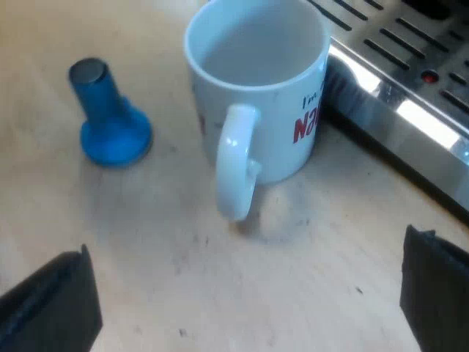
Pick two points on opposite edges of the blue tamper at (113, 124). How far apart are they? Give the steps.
Actual span ~ 7.3 cm
Endpoints: (101, 60), (122, 166)
Span in pixels = sqrt((122 - 101)**2 + (166 - 60)**2) = 108 px
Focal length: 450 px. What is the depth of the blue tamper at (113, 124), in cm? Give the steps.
Depth = focal length * actual span / span in pixels = 450 * 7.3 / 108 = 30.4 cm
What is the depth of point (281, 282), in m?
0.268
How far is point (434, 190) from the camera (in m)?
0.295
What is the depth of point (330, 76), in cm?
29.3
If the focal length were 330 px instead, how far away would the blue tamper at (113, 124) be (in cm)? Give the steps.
Depth = focal length * actual span / span in pixels = 330 * 7.3 / 108 = 22.3 cm
